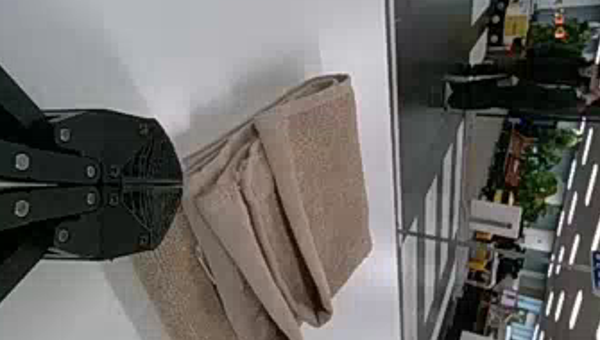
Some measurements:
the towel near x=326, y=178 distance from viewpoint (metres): 0.31
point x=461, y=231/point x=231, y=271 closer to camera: point x=231, y=271
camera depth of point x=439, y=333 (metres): 6.54
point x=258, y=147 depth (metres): 0.25
